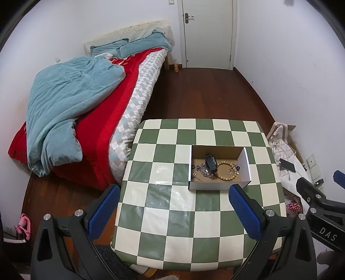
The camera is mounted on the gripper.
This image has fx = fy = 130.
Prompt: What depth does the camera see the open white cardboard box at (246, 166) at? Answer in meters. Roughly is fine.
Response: 0.36 meters

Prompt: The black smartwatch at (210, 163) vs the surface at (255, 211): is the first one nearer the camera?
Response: no

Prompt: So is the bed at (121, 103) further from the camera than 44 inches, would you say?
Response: no

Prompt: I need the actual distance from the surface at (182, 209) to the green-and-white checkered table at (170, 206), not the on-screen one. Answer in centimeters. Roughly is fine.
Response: 4 centimeters

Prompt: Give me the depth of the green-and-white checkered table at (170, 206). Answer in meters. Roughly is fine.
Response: 0.36 meters

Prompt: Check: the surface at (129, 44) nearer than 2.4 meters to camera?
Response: yes

